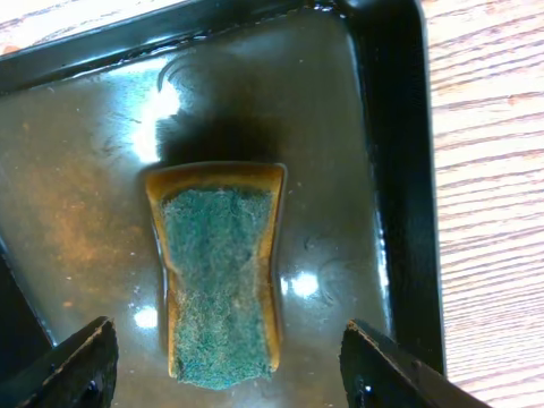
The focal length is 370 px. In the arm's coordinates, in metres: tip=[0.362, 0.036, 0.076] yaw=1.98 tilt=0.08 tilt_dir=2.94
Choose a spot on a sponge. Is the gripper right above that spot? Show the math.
Sponge: at (214, 198)
Going straight down, the gripper lands at: (222, 246)
Gap right in the image: about -0.004 m
Gap up in the image: about 0.019 m
Image right, in the arm's axes = (cos(yaw), sin(yaw)) = (cos(1.98), sin(1.98)) = (-0.398, 0.917)
Image up, in the arm's axes = (-sin(yaw), cos(yaw)) = (-0.917, -0.398)
Move = gap right * image right + gap up * image up = -0.004 * (-0.398, 0.917) + 0.019 * (-0.917, -0.398) = (-0.016, -0.011) m
Target = tip + move = (0.362, 0.036) + (-0.016, -0.011) = (0.346, 0.025) m
Distance to move = sqrt((-0.016)^2 + (-0.011)^2) = 0.019 m
Lined up (within 0.02 m)? 0.019 < 0.02, so yes
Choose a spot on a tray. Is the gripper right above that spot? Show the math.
Tray: at (18, 141)
Going straight down, the gripper lands at: (222, 246)
Gap right in the image: about -0.086 m
Gap up in the image: about 0.035 m
Image right, in the arm's axes = (cos(yaw), sin(yaw)) = (cos(1.98), sin(1.98)) = (-0.398, 0.917)
Image up, in the arm's axes = (-sin(yaw), cos(yaw)) = (-0.917, -0.398)
Move = gap right * image right + gap up * image up = -0.086 * (-0.398, 0.917) + 0.035 * (-0.917, -0.398) = (0.002, -0.093) m
Target = tip + move = (0.362, 0.036) + (0.002, -0.093) = (0.364, -0.057) m
Distance to move = sqrt(0.002^2 + (-0.093)^2) = 0.093 m
Lined up (within 0.02 m)? 0.093 >= 0.02, so no
